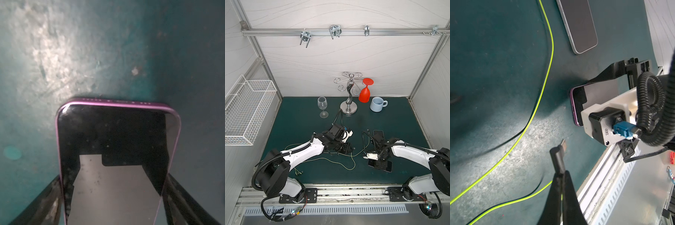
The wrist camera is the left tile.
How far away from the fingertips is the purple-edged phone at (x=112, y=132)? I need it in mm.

43mm

